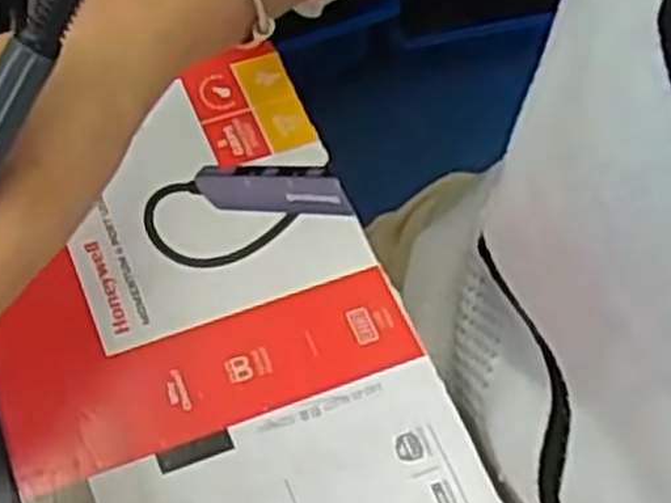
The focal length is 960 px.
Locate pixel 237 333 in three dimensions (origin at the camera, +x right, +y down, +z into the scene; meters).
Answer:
(-0.036, 0.029, 0.347)

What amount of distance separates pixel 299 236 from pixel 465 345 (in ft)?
0.251

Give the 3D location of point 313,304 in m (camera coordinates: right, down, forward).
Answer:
(-0.009, 0.019, 0.357)

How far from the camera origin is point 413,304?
1.471ft

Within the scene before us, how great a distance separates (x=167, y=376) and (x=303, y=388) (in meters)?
0.048

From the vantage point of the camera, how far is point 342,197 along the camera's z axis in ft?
1.239

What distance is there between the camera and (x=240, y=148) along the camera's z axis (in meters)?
0.378

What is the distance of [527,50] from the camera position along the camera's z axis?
1326mm

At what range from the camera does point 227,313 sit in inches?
13.72

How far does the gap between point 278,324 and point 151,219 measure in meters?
0.061

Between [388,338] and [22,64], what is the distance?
7.21 inches

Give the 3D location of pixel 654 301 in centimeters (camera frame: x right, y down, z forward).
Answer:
(7.2, 1.1, 24.6)

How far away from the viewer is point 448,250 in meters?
0.465

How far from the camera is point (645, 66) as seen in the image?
243 mm

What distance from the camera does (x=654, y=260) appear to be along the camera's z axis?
242mm

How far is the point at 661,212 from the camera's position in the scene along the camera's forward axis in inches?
9.32
